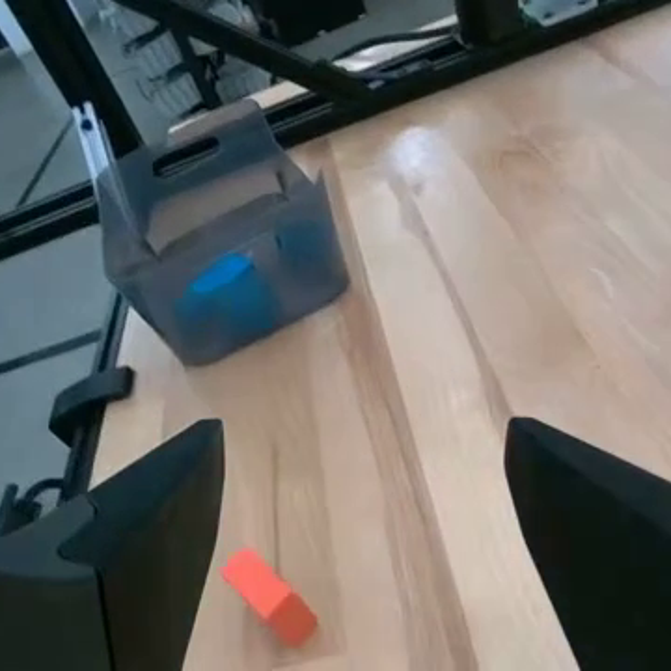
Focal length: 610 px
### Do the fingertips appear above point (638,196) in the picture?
No.

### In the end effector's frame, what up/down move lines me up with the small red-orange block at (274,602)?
For the arm to point straight at the small red-orange block at (274,602), its up/down shift in the tool frame is 4.6 inches down.

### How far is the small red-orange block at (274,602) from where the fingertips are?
The fingertips are 5.6 inches from the small red-orange block at (274,602).

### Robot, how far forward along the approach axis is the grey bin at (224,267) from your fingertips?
Close to 9.4 inches.

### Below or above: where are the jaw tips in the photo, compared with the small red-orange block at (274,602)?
The jaw tips appear above the small red-orange block at (274,602) in the photo.

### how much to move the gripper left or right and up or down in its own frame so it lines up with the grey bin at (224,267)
The sideways and vertical offset from the gripper's axis to the grey bin at (224,267) is 2.2 inches to the left and 1.1 inches down.

